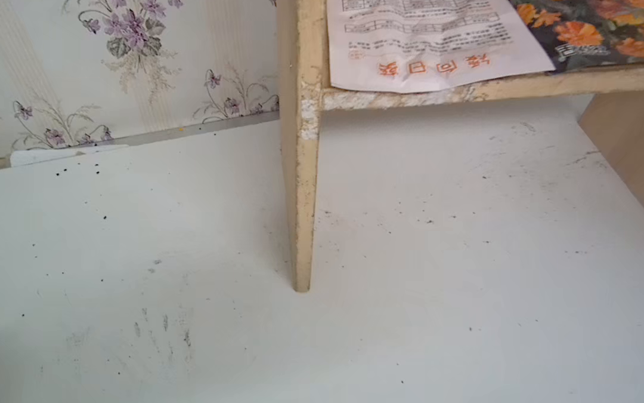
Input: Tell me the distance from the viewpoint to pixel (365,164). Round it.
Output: It's about 49 cm away.
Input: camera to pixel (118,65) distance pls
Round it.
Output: 46 cm or so.
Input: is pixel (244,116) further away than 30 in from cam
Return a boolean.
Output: false
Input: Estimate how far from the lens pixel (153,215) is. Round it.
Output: Its depth is about 42 cm.
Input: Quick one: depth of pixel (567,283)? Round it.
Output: About 40 cm from the camera.
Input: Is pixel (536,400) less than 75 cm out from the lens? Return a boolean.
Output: true
